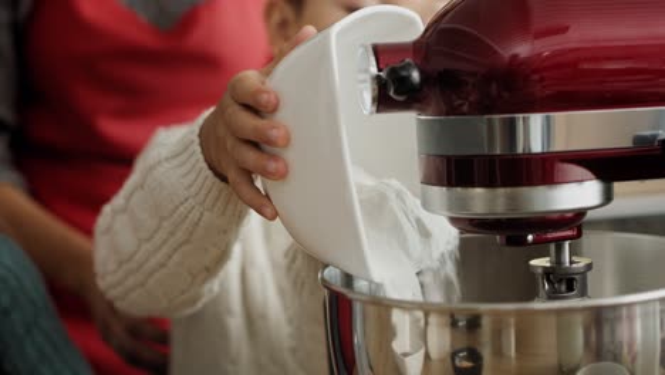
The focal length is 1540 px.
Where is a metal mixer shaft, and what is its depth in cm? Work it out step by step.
Position in the image: (561, 274)
Edge pixels: (534, 259), (587, 290)
Apparent size = sqrt((587 - 534)**2 + (290 - 259)**2) = 61 px
Physical size ~ 3.7 cm
Depth = focal length * physical size / apparent size = 1540 * 3.7 / 61 = 93.4 cm
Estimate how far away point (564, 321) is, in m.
0.80
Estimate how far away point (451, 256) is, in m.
1.00
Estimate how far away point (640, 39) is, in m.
0.84
